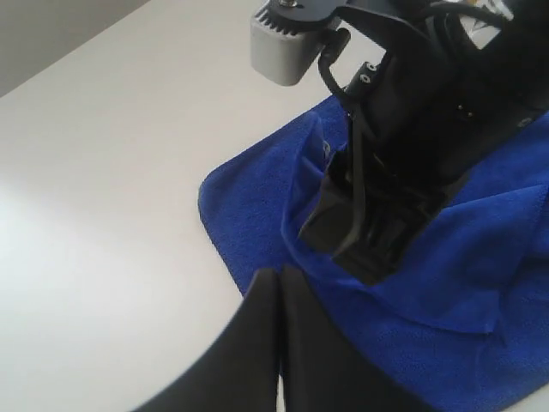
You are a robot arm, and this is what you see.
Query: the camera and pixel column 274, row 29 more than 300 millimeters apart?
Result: no
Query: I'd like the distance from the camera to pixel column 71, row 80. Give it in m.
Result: about 0.591 meters
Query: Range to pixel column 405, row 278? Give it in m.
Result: about 0.326 meters
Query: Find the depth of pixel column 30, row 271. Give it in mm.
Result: about 447 millimeters
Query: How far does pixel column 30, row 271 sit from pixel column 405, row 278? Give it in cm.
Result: about 37.6 centimeters
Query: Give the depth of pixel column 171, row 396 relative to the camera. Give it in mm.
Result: about 62 millimeters
